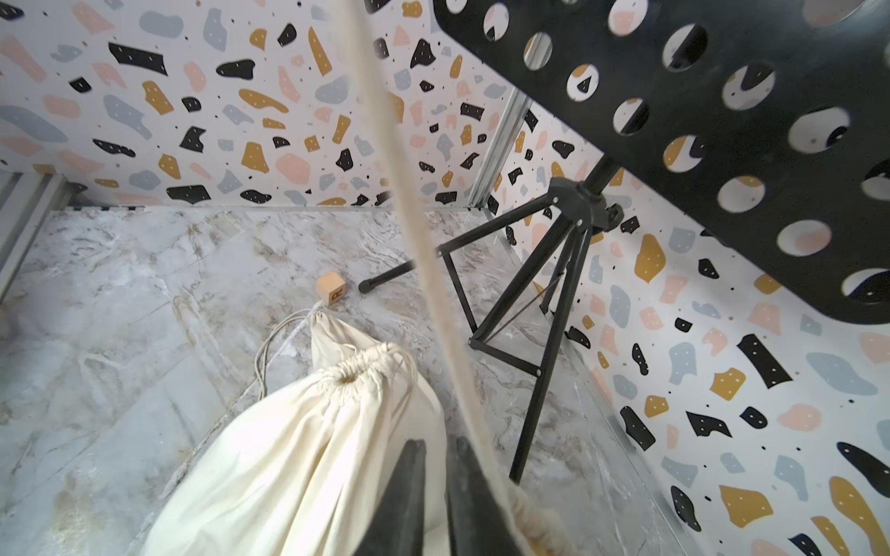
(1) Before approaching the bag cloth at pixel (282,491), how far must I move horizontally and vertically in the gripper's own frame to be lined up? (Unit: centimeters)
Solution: 7.0 to the left and 5.4 down
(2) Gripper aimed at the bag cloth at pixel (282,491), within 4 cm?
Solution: Nope
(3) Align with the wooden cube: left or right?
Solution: left
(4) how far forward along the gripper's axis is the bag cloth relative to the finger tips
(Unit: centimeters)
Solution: 2.1
